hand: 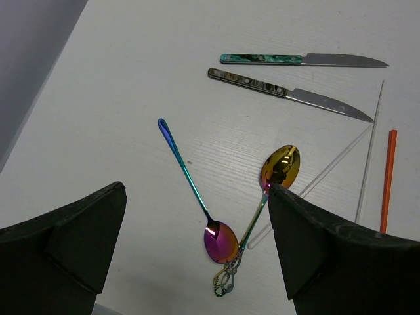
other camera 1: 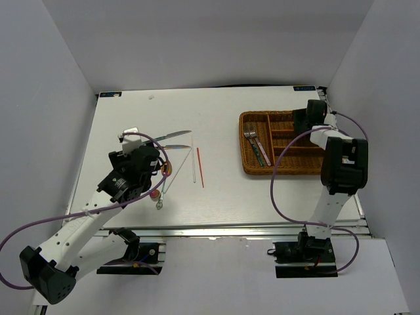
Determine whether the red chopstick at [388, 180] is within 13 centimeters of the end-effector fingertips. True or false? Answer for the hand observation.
false
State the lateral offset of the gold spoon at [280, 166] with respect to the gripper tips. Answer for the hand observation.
It's 9.6 centimeters to the right.
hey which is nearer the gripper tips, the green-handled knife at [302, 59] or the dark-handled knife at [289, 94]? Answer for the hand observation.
Looks like the dark-handled knife.
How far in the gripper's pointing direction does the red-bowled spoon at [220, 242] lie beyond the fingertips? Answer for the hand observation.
3.6 centimeters forward.
